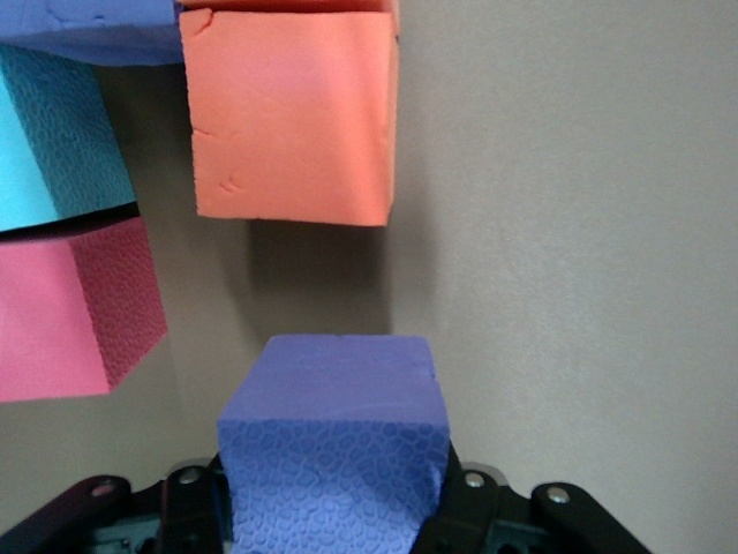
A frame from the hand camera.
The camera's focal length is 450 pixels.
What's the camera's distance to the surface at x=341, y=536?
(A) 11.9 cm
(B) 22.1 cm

A

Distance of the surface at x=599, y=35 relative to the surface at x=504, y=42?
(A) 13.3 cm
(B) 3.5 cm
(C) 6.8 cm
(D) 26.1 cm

B

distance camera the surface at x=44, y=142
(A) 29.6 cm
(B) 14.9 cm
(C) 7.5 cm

B

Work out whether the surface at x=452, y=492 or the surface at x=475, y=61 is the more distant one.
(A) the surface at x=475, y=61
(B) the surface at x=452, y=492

A

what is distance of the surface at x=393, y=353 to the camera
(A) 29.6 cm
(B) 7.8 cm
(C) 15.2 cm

C

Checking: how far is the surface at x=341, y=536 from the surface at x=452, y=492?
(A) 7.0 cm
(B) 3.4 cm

B

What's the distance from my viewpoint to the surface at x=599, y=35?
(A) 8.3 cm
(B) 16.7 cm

B

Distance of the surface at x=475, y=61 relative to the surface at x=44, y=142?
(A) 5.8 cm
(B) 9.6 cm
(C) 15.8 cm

C

